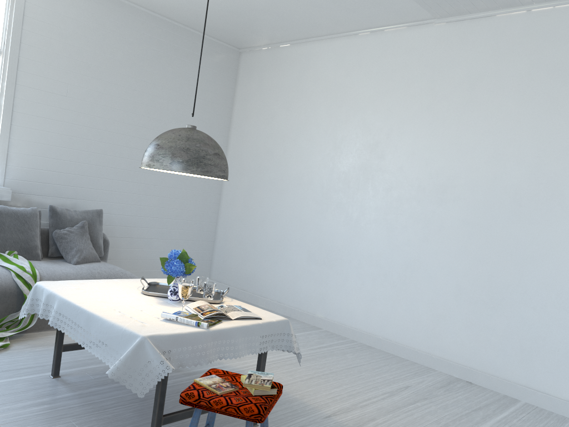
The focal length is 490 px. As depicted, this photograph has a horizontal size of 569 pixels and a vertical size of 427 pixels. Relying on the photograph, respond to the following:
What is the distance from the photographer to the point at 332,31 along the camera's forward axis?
6156 millimetres

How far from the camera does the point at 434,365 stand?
5.09m

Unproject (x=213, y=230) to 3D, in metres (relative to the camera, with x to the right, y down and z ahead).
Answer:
(-1.10, 0.12, 7.63)

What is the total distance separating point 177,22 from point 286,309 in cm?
412

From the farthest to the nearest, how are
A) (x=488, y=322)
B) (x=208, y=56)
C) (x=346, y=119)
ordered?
(x=208, y=56)
(x=346, y=119)
(x=488, y=322)

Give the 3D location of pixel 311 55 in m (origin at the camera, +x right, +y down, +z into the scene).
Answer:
(0.36, -2.21, 6.54)

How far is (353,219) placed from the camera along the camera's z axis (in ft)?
19.4

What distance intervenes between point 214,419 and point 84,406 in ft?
3.60

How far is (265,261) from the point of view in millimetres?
6872

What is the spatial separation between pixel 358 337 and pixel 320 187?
6.27 ft

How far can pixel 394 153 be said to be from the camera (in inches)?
220

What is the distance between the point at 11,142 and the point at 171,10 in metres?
2.52

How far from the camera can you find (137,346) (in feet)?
8.31

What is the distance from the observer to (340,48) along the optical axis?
6222mm

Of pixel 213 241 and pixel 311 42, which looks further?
pixel 213 241

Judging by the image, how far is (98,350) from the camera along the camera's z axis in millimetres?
2790

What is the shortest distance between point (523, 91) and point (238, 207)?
409 cm

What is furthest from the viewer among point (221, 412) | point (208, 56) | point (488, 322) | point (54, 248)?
point (208, 56)

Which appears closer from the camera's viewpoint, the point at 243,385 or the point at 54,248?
the point at 243,385

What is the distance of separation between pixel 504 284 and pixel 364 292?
1579 mm

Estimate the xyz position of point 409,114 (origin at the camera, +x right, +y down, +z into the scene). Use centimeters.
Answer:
(139, -120, 550)

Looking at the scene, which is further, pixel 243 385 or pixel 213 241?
pixel 213 241

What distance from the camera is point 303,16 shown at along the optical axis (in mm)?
5795
